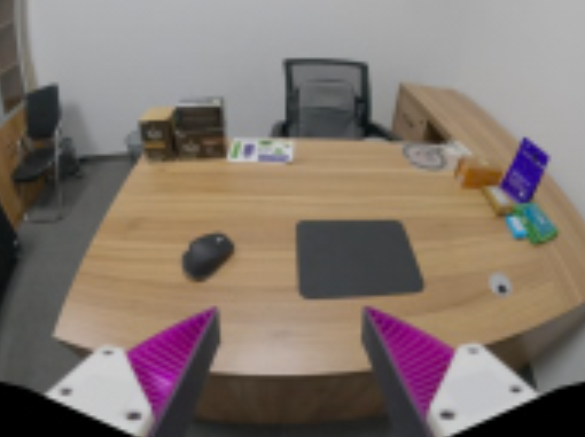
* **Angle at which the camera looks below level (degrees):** 43
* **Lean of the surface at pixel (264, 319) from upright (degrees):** 90
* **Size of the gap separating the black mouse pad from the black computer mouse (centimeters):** 12.7
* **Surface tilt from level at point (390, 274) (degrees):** 1
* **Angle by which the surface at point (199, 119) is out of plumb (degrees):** 3
